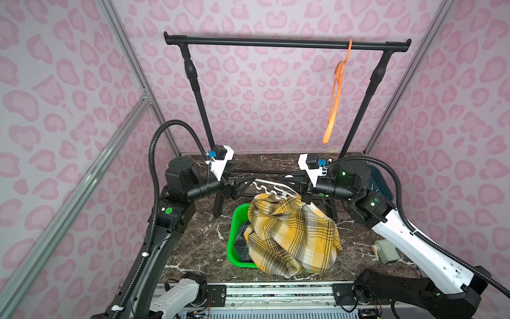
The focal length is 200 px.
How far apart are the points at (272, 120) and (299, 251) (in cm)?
70.1
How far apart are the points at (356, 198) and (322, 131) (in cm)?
75.1
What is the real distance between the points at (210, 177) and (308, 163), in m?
0.263
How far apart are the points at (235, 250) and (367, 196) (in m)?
0.533
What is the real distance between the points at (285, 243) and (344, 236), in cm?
36.1
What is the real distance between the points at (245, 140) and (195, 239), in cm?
61.3
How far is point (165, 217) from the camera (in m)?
0.450
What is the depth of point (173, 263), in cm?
83.5
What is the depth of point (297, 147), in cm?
125.2
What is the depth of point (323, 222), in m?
0.627
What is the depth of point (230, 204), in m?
1.012
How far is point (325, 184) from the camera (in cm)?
53.5
